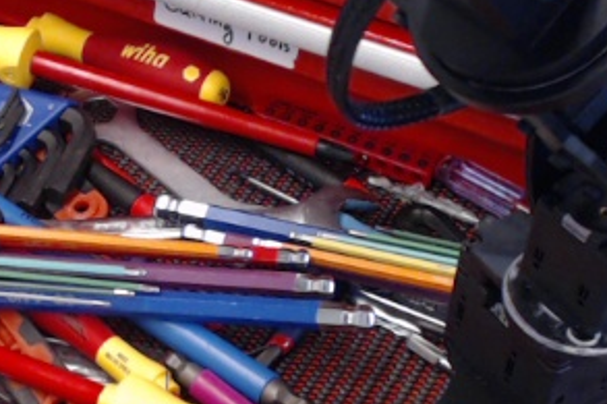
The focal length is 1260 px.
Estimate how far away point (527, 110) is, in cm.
22.7
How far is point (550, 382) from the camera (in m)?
0.344
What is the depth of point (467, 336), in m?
0.378
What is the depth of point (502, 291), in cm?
34.9
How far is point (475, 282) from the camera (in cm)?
36.1
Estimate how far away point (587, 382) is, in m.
0.352
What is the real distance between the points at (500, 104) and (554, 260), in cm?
10.6
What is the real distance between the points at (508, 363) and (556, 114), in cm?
14.5
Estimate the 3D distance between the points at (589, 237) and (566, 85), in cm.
9.5
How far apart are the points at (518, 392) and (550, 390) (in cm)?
1.5
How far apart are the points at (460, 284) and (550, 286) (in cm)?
4.1
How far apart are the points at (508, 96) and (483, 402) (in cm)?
16.3
